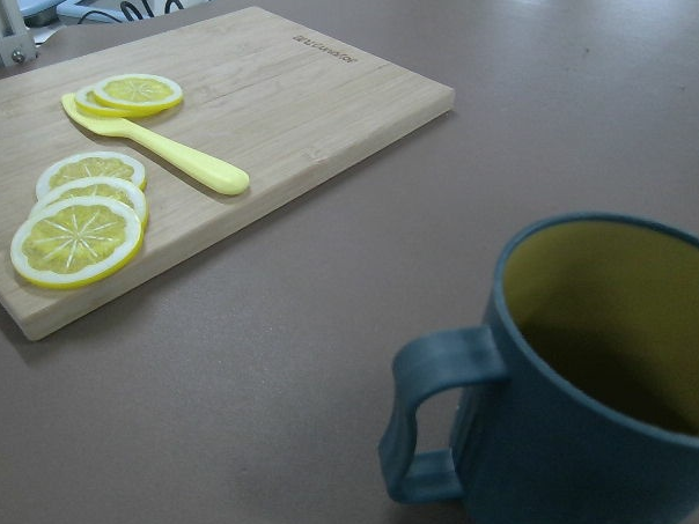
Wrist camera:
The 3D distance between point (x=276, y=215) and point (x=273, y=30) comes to 24.2 centimetres.
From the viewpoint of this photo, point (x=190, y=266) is 28.1 centimetres away.
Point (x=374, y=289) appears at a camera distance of 27.6 centimetres.
